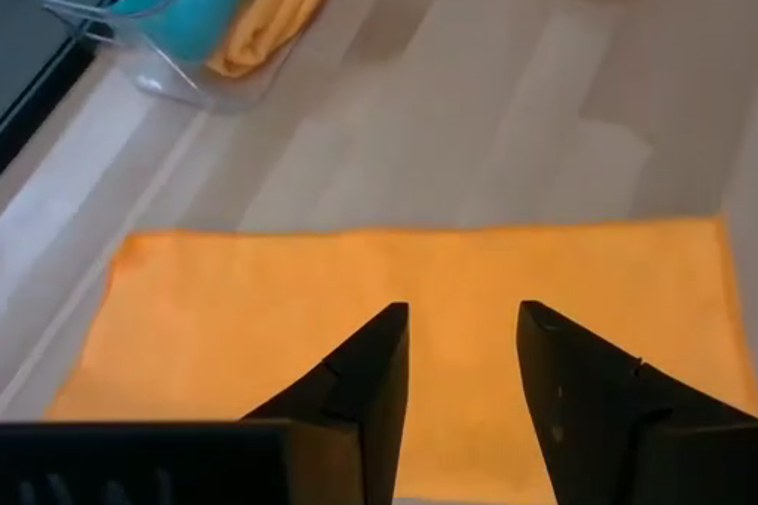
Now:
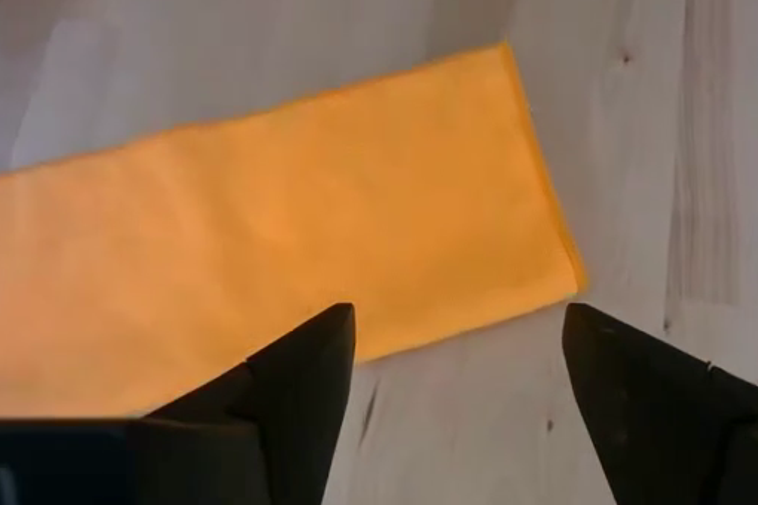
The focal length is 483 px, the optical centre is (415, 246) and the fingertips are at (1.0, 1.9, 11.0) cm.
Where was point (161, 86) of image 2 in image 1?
[377, 189]
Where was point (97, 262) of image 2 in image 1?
[289, 330]
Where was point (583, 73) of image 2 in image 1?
out of view
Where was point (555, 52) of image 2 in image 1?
out of view
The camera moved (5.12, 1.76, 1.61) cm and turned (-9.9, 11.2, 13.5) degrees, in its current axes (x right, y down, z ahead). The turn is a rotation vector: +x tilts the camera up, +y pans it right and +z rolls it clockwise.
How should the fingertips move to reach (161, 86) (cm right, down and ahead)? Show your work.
In image 1: (377, 189)
Lens distortion: small
With the camera's turn undone = (377, 189) rotated by (9.9, -11.2, -13.5) degrees = (253, 121)
Disparity in x = 253 - 161 = 92 px
Pixels from centre = 253 - 415 = -162 px
Depth = (focal length · move right - pixels from centre · move ahead) / disparity = (483 · 5.12 - (-162) · 1.61) / 92 = (2472.96 - (-260.82)) / 92 = 2733.78 / 92 = 29.7 cm
Right of the camera ≈ -15.8 cm
Down from the camera ≈ -9.9 cm
From the fingertips = (right, down, depth) - fingertips = (-15.8, -9.9, 29.7) - (1.0, 1.9, 11.0) = (-16.8, -11.8, 18.7) cm
Would the fingertips close on that exact spot? no
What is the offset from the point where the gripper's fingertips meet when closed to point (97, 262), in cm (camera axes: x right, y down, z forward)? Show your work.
In image 1: (289, 330)
Lens distortion: small
With the camera's turn undone = (289, 330) rotated by (9.9, -11.2, -13.5) degrees = (201, 289)
Disparity in x = 201 - 97 = 104 px
Pixels from centre = 201 - 415 = -214 px
Depth = (focal length · move right - pixels from centre · move ahead) / disparity = (483 · 5.12 - (-214) · 1.61) / 104 = (2472.96 - (-344.54)) / 104 = 2817.5 / 104 = 27.1 cm
Right of the camera ≈ -18.1 cm
Down from the camera ≈ 0.9 cm
From the fingertips = (right, down, depth) - fingertips = (-18.1, 0.9, 27.1) - (1.0, 1.9, 11.0) = (-19.1, -1.0, 16.1) cm
Would the fingertips close on that exact spot? no
